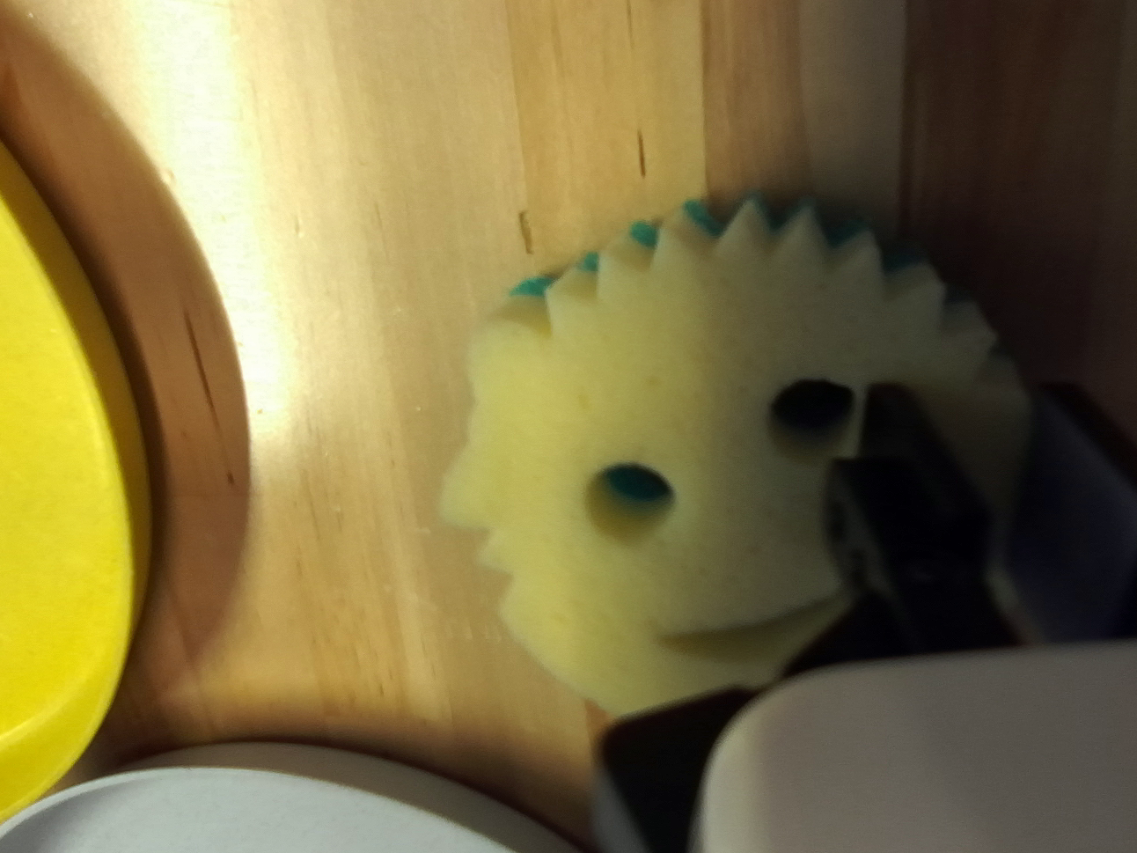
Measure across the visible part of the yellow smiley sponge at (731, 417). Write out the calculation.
Real size ≈ 9.1 cm
Edges: (510, 582), (931, 269)
Size in the image = √((931 - 510)² + (582 - 269)²) = 525 px
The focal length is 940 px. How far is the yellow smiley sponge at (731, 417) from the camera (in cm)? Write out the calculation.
Distance from the camera = focal length · real size / size in the image = 940 · 9.1 / 525 = 16.3 cm
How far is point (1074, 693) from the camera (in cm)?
7.5
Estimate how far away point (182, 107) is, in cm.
18.6
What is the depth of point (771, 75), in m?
0.165
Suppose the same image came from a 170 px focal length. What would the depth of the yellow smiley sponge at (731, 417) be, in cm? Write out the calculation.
Distance from the camera = focal length · real size / size in the image = 170 · 9.1 / 525 = 2.9 cm
